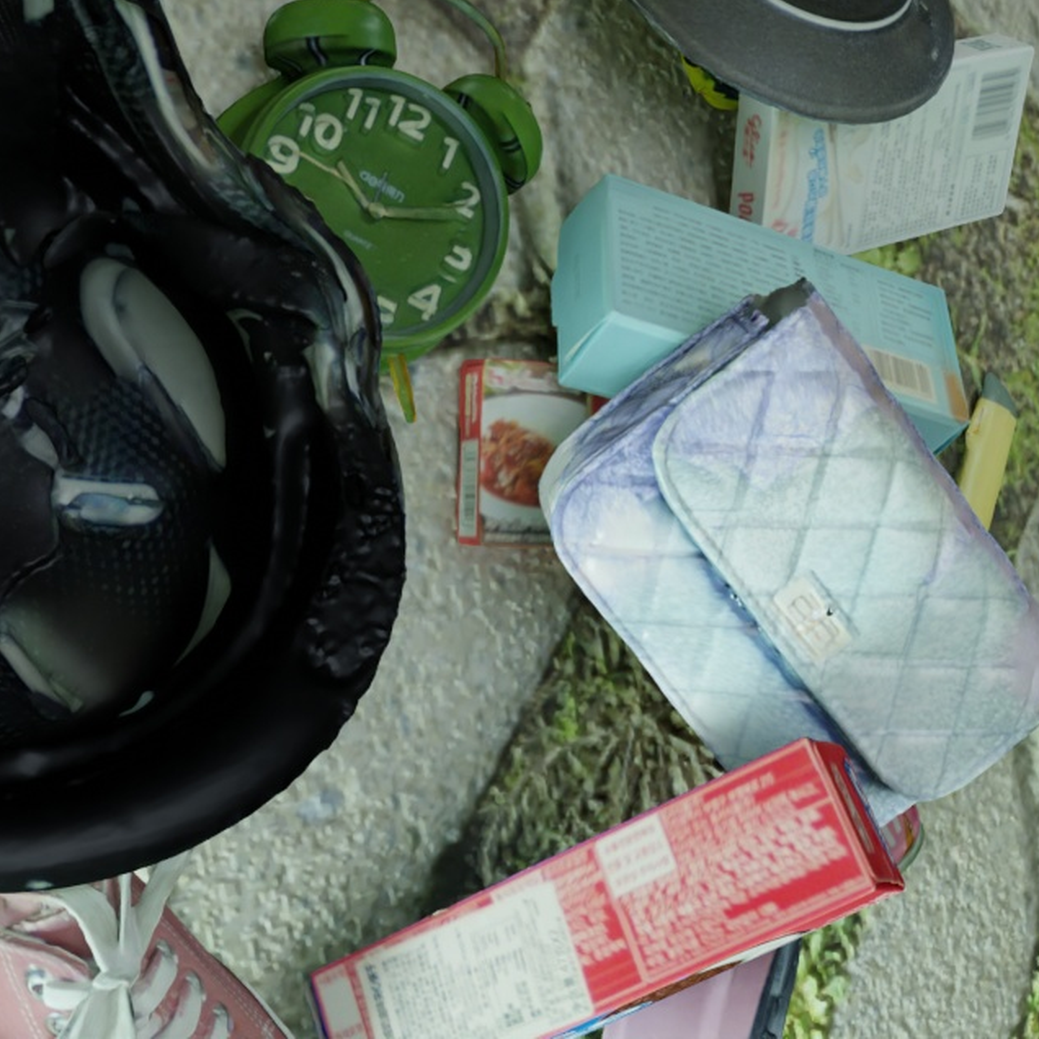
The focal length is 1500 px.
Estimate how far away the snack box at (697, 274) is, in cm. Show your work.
Opposite edges: (552, 276), (955, 342)
True span ≈ 16.9 cm
Apparent span = √((955 - 552)² + (342 - 276)²) = 408 px
Distance = focal length · true span / apparent span = 1500 · 16.9 / 408 = 62.1 cm
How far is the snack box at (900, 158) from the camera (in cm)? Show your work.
Opposite edges: (730, 194), (1022, 118)
True span ≈ 13.7 cm
Apparent span = √((1022 - 730)² + (194 - 118)²) = 302 px
Distance = focal length · true span / apparent span = 1500 · 13.7 / 302 = 68.0 cm
